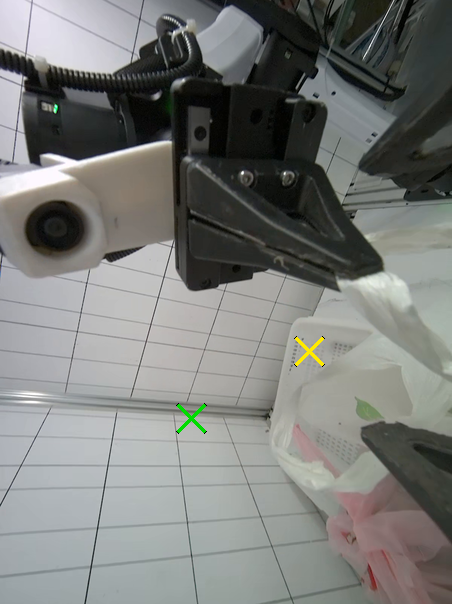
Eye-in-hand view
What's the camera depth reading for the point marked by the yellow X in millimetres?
Approx. 659 mm.
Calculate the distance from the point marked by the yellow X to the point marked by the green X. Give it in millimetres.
Approx. 410 mm.
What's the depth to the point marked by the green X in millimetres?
Approx. 791 mm.
